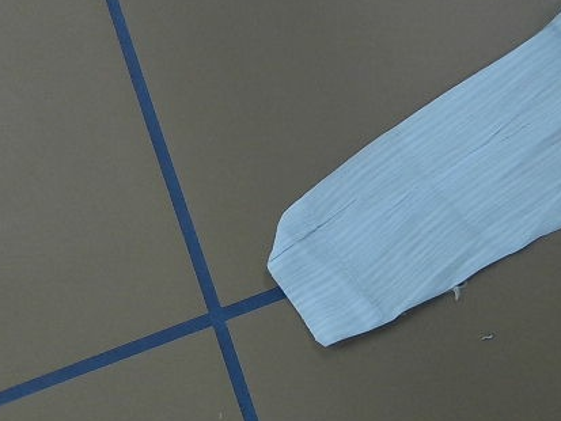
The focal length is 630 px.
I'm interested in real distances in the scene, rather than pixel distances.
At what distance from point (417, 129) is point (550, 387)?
206 millimetres

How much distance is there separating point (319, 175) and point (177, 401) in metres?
0.196

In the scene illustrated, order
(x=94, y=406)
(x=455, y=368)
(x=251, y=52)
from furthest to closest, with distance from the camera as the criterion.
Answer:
(x=251, y=52) > (x=94, y=406) > (x=455, y=368)

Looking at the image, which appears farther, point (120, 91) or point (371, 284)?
point (120, 91)

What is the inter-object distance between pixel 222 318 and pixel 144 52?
22.4 centimetres

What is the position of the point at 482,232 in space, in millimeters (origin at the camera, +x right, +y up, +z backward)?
(146, -16, -451)

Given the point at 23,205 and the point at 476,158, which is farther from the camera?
the point at 23,205

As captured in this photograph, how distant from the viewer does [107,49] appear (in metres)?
0.521

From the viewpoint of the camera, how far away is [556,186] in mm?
450

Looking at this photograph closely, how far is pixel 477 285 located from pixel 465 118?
0.408 ft

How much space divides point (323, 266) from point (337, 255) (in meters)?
0.013

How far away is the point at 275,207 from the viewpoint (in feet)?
1.568

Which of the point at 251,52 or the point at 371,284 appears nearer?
the point at 371,284

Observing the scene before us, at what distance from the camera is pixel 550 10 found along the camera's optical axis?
476 millimetres

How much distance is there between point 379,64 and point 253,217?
154 millimetres

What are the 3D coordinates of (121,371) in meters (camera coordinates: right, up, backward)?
(-0.117, -0.119, -0.471)

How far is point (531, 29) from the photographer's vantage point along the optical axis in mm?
476

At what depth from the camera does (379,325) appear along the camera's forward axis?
17.52 inches

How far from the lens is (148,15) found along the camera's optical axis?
522mm

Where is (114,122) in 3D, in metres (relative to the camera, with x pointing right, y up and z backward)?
(-0.131, 0.070, -0.509)

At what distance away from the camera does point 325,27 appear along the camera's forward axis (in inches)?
19.64

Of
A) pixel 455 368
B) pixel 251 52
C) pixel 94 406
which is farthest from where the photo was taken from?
pixel 251 52

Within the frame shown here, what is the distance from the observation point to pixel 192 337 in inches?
18.45
